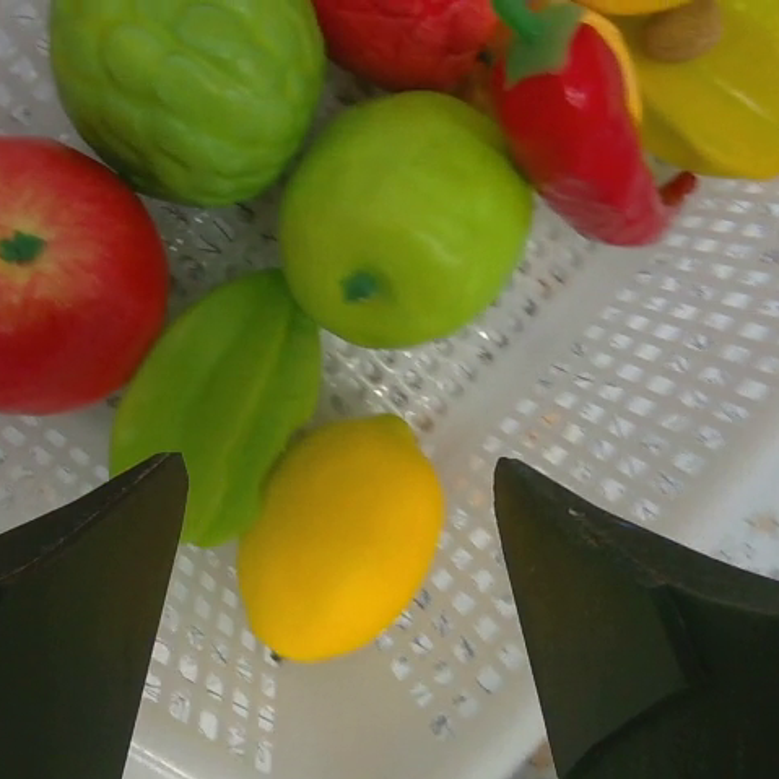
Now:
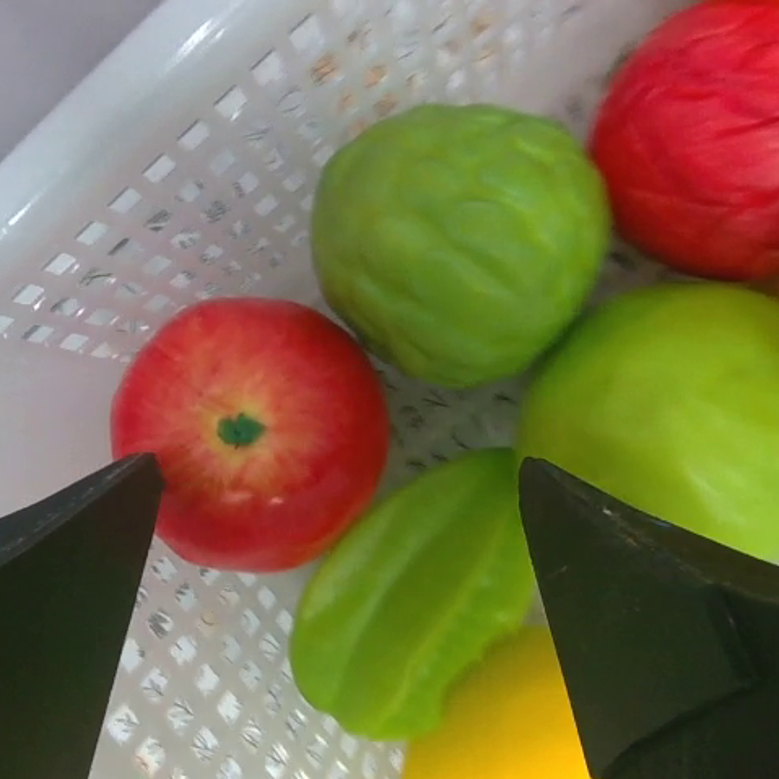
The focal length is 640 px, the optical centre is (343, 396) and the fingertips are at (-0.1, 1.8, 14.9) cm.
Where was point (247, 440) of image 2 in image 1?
[29, 256]
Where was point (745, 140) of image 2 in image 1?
out of view
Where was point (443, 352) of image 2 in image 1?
[197, 159]
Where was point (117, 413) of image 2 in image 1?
out of view
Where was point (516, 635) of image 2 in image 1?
[310, 425]
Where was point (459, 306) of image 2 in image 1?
[204, 109]
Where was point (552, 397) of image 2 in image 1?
[300, 194]
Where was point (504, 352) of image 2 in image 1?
[253, 155]
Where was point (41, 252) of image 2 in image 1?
out of view
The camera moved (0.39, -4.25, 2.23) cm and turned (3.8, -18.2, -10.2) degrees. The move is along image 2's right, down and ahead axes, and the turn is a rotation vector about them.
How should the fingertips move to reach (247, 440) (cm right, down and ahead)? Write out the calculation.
Match in image 1: (29, 256)
Lens distortion: small
With the camera's turn undone = (29, 256) rotated by (-3.8, 18.2, 10.2) degrees = (278, 279)
Parallax in y = 279 - 440 = -161 px
Pixels from centre = 279 - 396 = -117 px
Depth = (focal length * move down - pixels from centre * move ahead) / parallax = (640 * (-4.25) - (-117) * 2.23) / (-161) = (-2720 - (-260.91)) / (-161) = -2459.09 / (-161) = 15.3 cm
Right of the camera = (x - centre x) * depth / focal length = (247 - 343) * 15.3 / 640 = -2.3 cm
Down from the camera = (y - centre y) * depth / focal length = (440 - 396) * 15.3 / 640 = 1.1 cm
Offset = (right, down, depth) - fingertips = (-2.3, 1.1, 15.3) - (-0.1, 1.8, 14.9) = (-2.2, -0.7, 0.4) cm
Would closing now pinch that exact spot? maybe
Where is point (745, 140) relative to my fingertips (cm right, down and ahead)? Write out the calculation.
Match in image 1: out of view, so can't triangulate
Estimated depth: about 13.8 cm
Right of the camera: about 8.8 cm
Down from the camera: about -5.6 cm
Offset = (right, down, depth) - fingertips = (8.8, -5.6, 13.8) - (-0.1, 1.8, 14.9) = (8.9, -7.4, -1.1) cm
Would closing now pinch that exact spot? no
